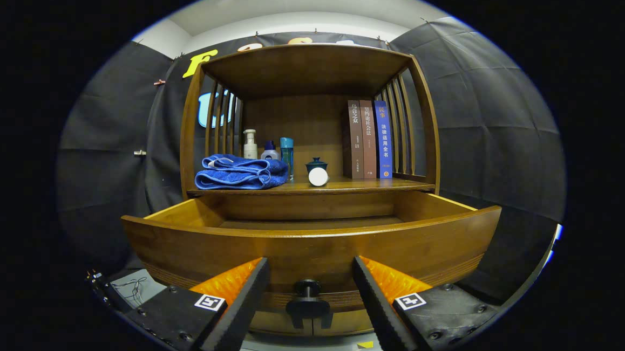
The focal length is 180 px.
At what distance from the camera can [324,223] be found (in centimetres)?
41.6

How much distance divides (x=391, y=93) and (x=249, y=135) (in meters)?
0.487

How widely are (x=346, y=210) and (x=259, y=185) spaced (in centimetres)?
24.0

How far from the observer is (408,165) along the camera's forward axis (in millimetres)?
447

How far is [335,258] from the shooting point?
14.5 centimetres

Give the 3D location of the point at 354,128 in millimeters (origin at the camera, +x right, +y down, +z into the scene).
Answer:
(120, -155, 479)

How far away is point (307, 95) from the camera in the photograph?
0.635 metres

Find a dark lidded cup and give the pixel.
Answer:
(316, 164)

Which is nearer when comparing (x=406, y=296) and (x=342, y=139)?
(x=406, y=296)

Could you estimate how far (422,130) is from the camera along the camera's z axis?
845 millimetres

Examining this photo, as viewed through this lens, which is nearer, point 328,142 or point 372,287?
point 372,287

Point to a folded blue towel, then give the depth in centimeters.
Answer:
(241, 173), 32.3 centimeters

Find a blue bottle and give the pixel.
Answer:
(286, 154)

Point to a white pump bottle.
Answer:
[250,144]

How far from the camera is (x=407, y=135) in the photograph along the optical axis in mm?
411

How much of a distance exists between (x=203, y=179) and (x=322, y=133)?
45.4cm

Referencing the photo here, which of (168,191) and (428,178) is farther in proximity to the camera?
(168,191)

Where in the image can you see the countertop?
(352, 186)

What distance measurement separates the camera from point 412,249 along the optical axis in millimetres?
146

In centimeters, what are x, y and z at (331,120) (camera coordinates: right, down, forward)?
(7.0, -24.0, 64.0)

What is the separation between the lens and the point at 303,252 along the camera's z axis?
14.4cm

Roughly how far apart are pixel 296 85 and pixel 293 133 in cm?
21.0
